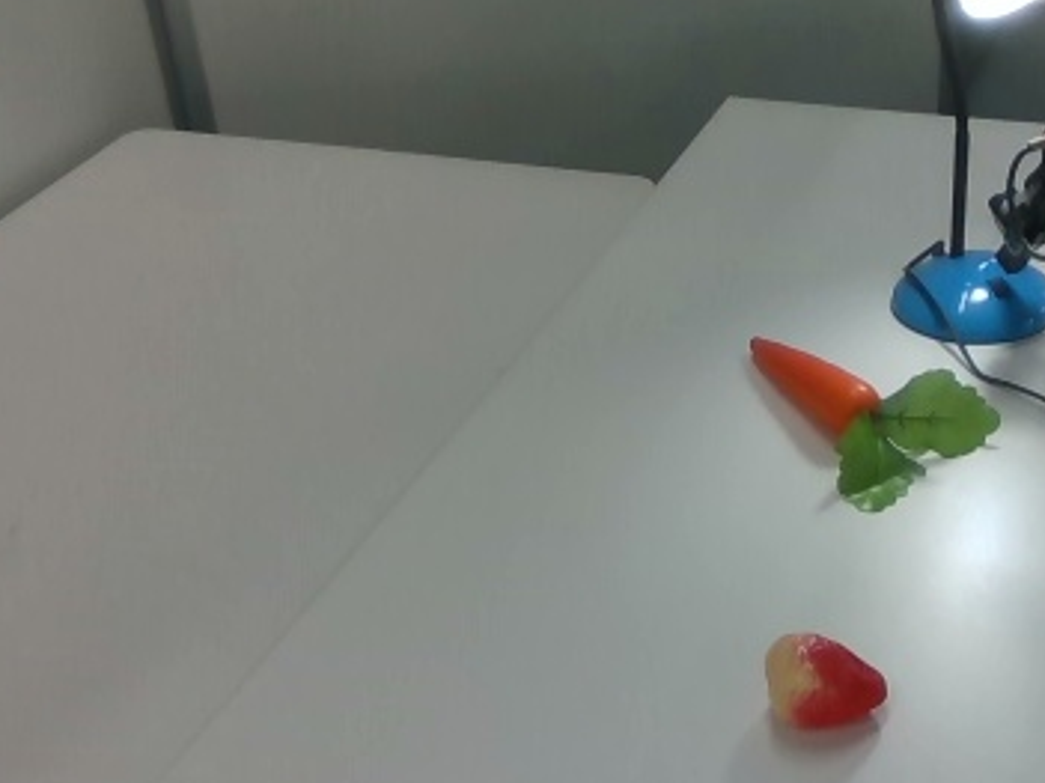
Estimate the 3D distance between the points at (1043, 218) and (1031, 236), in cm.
1.7
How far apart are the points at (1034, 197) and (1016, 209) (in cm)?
1.7
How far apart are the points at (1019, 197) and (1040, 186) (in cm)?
1.8
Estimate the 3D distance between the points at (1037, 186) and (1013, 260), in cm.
10.1
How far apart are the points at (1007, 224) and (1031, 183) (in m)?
0.035
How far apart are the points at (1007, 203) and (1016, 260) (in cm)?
9.1
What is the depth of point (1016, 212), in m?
1.370
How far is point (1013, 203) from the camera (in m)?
1.360
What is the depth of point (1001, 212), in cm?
136.2
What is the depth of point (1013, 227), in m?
1.371
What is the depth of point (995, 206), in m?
1.364
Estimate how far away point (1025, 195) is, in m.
1.359
